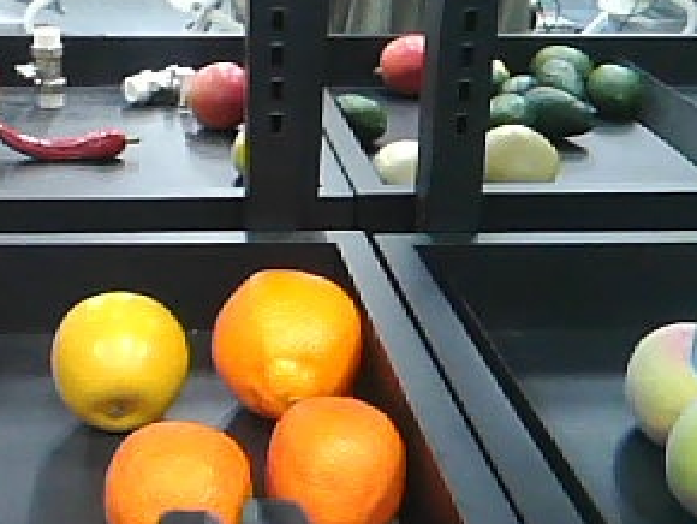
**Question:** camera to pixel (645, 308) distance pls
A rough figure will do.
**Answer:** about 91 cm

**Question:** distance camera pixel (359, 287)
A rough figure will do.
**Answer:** about 79 cm

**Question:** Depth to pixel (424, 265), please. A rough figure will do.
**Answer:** about 87 cm

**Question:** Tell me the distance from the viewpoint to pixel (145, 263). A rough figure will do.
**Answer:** about 85 cm

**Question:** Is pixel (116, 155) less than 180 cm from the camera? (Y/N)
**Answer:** Y

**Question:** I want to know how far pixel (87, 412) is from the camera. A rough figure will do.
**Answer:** about 70 cm

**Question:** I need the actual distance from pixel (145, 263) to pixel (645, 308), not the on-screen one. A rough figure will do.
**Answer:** about 37 cm

